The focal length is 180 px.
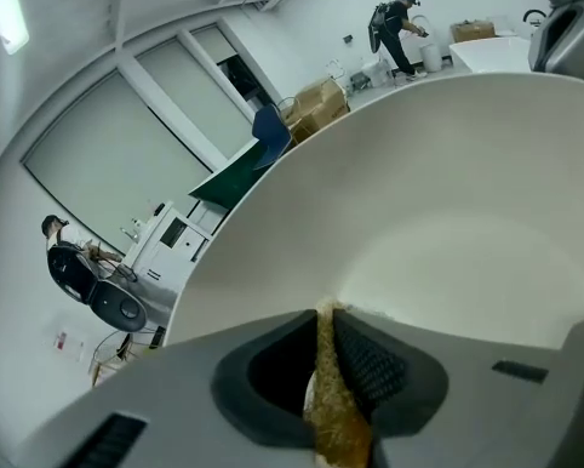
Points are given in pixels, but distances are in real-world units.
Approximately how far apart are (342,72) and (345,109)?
4.864 feet

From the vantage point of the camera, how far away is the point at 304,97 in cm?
207.8

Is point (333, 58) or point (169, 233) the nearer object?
point (169, 233)

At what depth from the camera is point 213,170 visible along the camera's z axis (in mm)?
2436

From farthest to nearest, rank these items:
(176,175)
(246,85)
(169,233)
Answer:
(246,85), (176,175), (169,233)

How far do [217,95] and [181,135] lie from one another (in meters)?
0.875

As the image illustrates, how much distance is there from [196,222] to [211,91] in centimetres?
191.3

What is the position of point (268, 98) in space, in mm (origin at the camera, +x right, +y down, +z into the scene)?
(-512, -2480, 2927)

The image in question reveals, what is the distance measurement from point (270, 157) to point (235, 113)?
1.483 meters

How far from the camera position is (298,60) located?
9.498 ft

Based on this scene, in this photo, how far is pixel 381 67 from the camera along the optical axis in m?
2.219

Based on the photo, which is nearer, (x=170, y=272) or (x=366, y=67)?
(x=170, y=272)

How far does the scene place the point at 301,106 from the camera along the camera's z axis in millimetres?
2080

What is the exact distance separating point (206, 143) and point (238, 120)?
70.7cm

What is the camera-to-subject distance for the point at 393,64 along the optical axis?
2.327 meters

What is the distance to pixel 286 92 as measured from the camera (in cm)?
288.0

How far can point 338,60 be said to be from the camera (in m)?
2.711

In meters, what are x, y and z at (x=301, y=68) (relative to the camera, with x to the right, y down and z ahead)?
(0.065, -3.392, 2.962)

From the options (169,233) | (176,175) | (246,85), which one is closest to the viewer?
(169,233)

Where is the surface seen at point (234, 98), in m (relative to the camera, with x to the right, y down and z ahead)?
(-0.931, -2.002, 2.353)

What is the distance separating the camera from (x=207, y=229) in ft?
7.665

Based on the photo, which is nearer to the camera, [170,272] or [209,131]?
[170,272]

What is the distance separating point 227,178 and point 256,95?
7.047 feet
